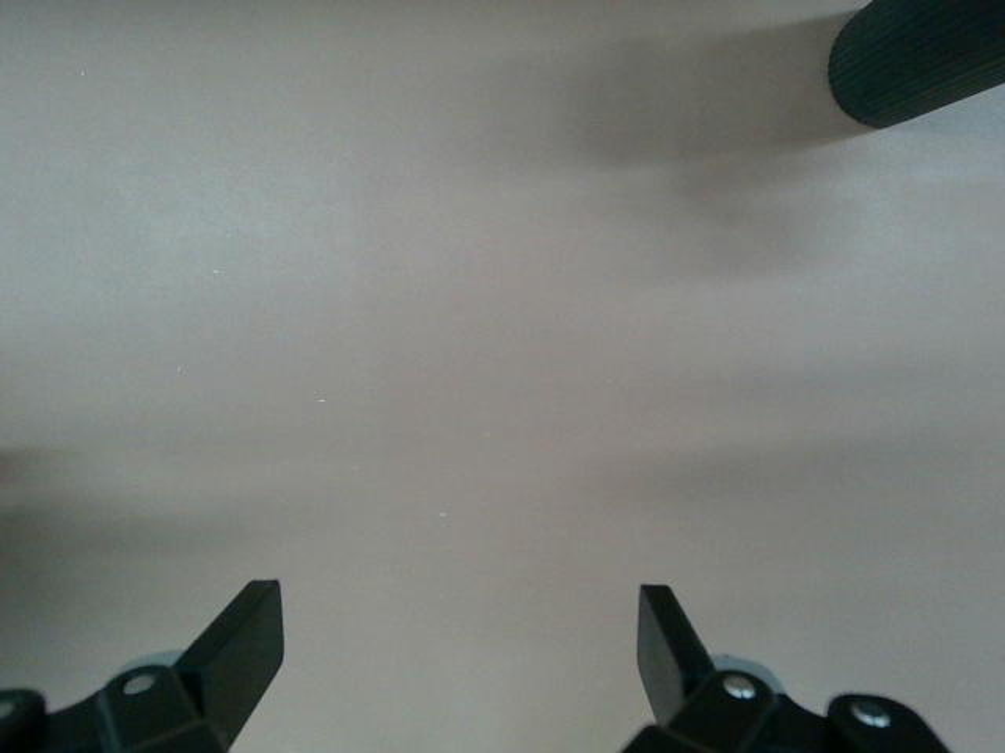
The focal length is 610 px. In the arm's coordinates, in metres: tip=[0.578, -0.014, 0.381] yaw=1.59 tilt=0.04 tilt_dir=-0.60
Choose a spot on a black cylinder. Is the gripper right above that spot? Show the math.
Black cylinder: at (908, 58)
Going straight down, the gripper lands at: (499, 383)
Offset right in the image ≈ 0.273 m
Offset up in the image ≈ 0.229 m
Image right, in the arm's axes = (cos(yaw), sin(yaw)) = (cos(1.59), sin(1.59)) = (-0.019, 1.000)
Image up, in the arm's axes = (-sin(yaw), cos(yaw)) = (-1.000, -0.019)
Move = offset right × image right + offset up × image up = 0.273 × (-0.019, 1.000) + 0.229 × (-1.000, -0.019) = (-0.234, 0.269) m
Goal = tip + move = (0.578, -0.014) + (-0.234, 0.269) = (0.344, 0.255) m
Distance to move = √((-0.234)² + 0.269²) = 0.357 m
Lined up (within 0.02 m)? 0.357 ≥ 0.02, so no
